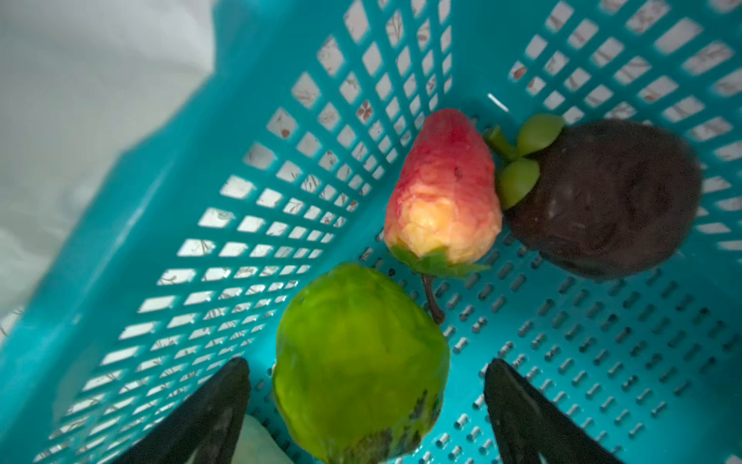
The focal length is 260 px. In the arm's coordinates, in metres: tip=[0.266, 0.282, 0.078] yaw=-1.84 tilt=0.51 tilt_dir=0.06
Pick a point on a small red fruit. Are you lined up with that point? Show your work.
Small red fruit: at (441, 188)
Where the gripper would land: (365, 373)
Error right in the picture ≈ 0.027 m
Error up in the picture ≈ 0.061 m
Picture right, in the arm's axes = (cos(yaw), sin(yaw)) = (cos(-1.84), sin(-1.84)) = (-0.266, -0.964)
Picture up, in the arm's axes = (-sin(yaw), cos(yaw)) = (0.964, -0.266)
Move = error right × picture right + error up × picture up = 0.027 × (-0.266, -0.964) + 0.061 × (0.964, -0.266) = (0.052, -0.042) m
New position = tip + move = (0.266, 0.282) + (0.052, -0.042) = (0.318, 0.240) m
Distance to move = √(0.052² + (-0.042)²) = 0.067 m
Lined up (within 0.02 m)? 0.067 ≥ 0.02, so no
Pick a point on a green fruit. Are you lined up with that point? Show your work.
Green fruit: at (353, 321)
Where the gripper would land: (365, 373)
Error right in the picture ≈ -0.003 m
Error up in the picture ≈ 0.020 m
Picture right, in the arm's axes = (cos(yaw), sin(yaw)) = (cos(-1.84), sin(-1.84)) = (-0.266, -0.964)
Picture up, in the arm's axes = (-sin(yaw), cos(yaw)) = (0.964, -0.266)
Move = error right × picture right + error up × picture up = -0.003 × (-0.266, -0.964) + 0.020 × (0.964, -0.266) = (0.020, -0.002) m
New position = tip + move = (0.266, 0.282) + (0.020, -0.002) = (0.286, 0.280) m
Distance to move = √(0.020² + (-0.002)²) = 0.02010 m
Lined up (within 0.02 m)? 0.02010 ≥ 0.02, so no
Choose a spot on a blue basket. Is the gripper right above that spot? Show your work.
Blue basket: at (160, 201)
Where the gripper would land: (365, 373)
Error right in the picture ≈ -0.039 m
Error up in the picture ≈ 0.056 m
Picture right, in the arm's axes = (cos(yaw), sin(yaw)) = (cos(-1.84), sin(-1.84)) = (-0.266, -0.964)
Picture up, in the arm's axes = (-sin(yaw), cos(yaw)) = (0.964, -0.266)
Move = error right × picture right + error up × picture up = -0.039 × (-0.266, -0.964) + 0.056 × (0.964, -0.266) = (0.064, 0.023) m
New position = tip + move = (0.266, 0.282) + (0.064, 0.023) = (0.330, 0.305) m
Distance to move = √(0.064² + 0.023²) = 0.068 m
Lined up (within 0.02 m)? 0.068 ≥ 0.02, so no
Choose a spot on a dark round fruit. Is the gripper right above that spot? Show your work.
Dark round fruit: at (602, 201)
Where the gripper would land: (365, 373)
Error right in the picture ≈ 0.080 m
Error up in the picture ≈ 0.057 m
Picture right, in the arm's axes = (cos(yaw), sin(yaw)) = (cos(-1.84), sin(-1.84)) = (-0.266, -0.964)
Picture up, in the arm's axes = (-sin(yaw), cos(yaw)) = (0.964, -0.266)
Move = error right × picture right + error up × picture up = 0.080 × (-0.266, -0.964) + 0.057 × (0.964, -0.266) = (0.034, -0.092) m
New position = tip + move = (0.266, 0.282) + (0.034, -0.092) = (0.300, 0.190) m
Distance to move = √(0.034² + (-0.092)²) = 0.098 m
Lined up (within 0.02 m)? 0.098 ≥ 0.02, so no
